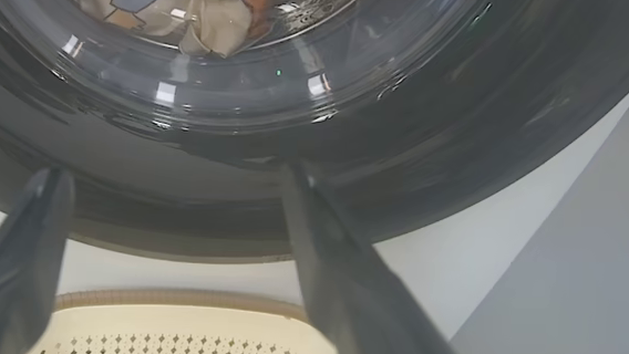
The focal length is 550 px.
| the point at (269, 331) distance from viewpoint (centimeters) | 46.4 |
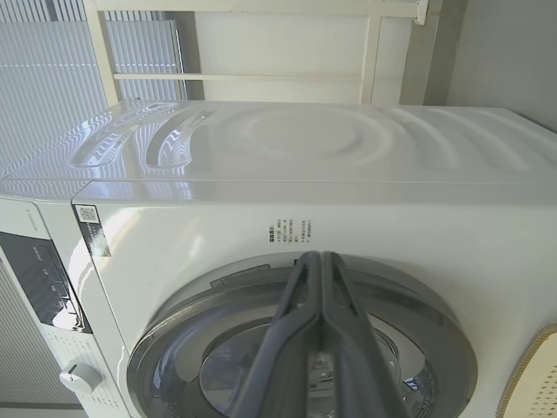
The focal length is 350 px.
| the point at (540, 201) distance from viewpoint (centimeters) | 33.1 |
